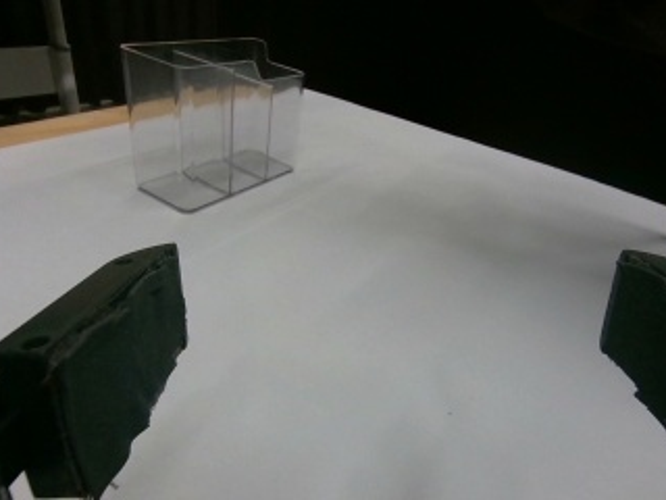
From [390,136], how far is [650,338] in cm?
48.1

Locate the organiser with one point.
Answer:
[213, 117]

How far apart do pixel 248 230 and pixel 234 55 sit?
0.15 metres

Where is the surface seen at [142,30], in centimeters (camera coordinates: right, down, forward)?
(-93.3, -107.9, 224.8)

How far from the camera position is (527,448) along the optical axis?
200 mm

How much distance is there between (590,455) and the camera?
20.1cm

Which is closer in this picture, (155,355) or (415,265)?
(155,355)

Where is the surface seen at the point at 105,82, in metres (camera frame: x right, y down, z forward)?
(-1.098, -0.809, 2.216)

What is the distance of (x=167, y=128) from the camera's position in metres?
0.30

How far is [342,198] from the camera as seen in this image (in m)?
0.38

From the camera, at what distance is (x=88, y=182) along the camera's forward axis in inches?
13.72

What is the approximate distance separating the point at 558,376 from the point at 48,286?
281 mm

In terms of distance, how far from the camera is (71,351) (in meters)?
0.06

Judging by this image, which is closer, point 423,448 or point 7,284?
point 423,448

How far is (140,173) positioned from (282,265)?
0.447 feet

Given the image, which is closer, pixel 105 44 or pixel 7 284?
pixel 7 284

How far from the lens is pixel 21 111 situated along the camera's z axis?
1.94 m

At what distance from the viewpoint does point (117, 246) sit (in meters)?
0.29
